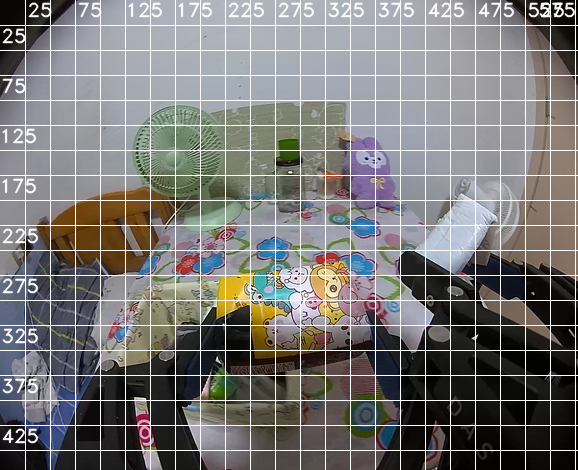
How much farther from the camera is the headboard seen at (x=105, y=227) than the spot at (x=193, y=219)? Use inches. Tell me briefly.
Estimated 3.8 in.
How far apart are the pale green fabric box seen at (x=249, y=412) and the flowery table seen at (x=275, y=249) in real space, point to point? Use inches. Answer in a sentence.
My estimate is 13.8 in.
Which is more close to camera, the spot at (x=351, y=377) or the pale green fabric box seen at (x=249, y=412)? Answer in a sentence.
The pale green fabric box seen at (x=249, y=412) is closer to the camera.
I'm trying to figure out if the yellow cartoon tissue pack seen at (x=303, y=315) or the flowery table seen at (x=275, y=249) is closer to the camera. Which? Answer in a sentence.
The yellow cartoon tissue pack is closest.
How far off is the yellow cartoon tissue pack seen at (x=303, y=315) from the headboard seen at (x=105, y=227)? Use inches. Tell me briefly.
About 37.3 in apart.
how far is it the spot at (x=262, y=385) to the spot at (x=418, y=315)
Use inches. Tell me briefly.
Close to 10.1 in.
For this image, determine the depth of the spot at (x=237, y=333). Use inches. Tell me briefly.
Depth: 3.8 in.
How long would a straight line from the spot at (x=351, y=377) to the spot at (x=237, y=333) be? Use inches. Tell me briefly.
Roughly 8.6 in.
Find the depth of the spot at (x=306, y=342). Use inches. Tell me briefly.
3.7 in.
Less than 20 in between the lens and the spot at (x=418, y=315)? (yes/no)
Yes.
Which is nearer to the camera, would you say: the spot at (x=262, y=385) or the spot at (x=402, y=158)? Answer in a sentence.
The spot at (x=262, y=385) is closer.
